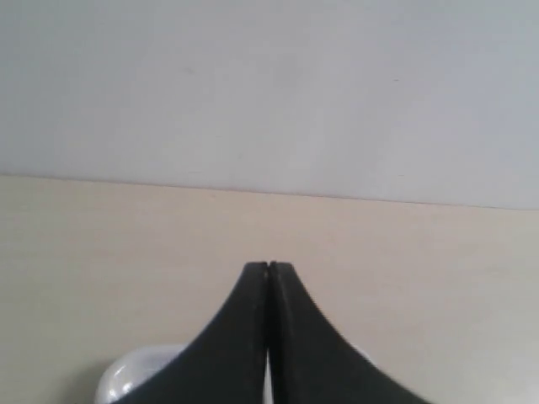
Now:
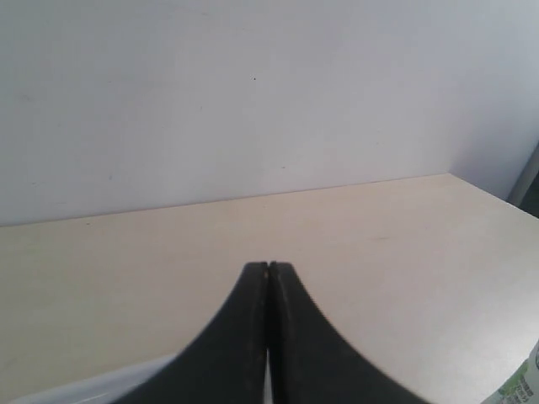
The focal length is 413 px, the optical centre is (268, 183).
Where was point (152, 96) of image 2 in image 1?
[288, 82]
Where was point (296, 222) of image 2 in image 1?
[403, 232]
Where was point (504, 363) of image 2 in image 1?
out of view
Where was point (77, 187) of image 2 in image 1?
[205, 159]
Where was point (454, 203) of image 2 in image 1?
out of view
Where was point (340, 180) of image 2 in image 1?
[454, 197]
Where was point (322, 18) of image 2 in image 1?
[477, 23]
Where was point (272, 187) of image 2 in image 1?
[381, 191]
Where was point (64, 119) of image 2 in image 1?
[208, 94]
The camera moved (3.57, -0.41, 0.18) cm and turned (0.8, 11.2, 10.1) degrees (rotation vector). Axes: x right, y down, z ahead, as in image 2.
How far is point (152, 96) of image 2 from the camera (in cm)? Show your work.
In image 1: (288, 82)
Lens distortion: small
Corrected for the turn = (288, 82) rotated by (-0.8, -11.2, -10.1) degrees = (189, 92)
Shift in x = 189 - 152 = 37 px
Pixels from centre = 189 - 268 = -79 px
Depth = (focal length · move right - pixels from centre · move ahead) / shift = (413 · 3.57 - (-79) · 0.18) / 37 = (1474.41 - (-14.22)) / 37 = 1488.63 / 37 = 40.2 cm
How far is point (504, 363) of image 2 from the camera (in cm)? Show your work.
In image 1: out of view, so can't triangulate
Depth by eye ≈ 38.8 cm
